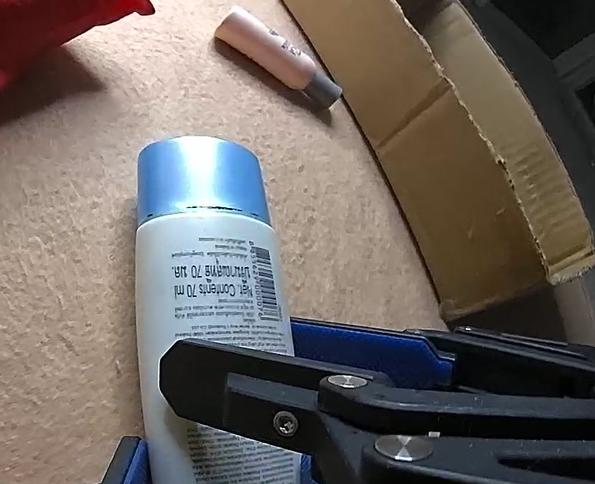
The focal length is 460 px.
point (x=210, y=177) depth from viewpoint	0.142 m
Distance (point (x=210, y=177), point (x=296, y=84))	0.128 m
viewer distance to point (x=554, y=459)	0.053 m
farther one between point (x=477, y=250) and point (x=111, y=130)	point (x=477, y=250)
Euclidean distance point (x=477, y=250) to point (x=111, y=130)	0.189 m
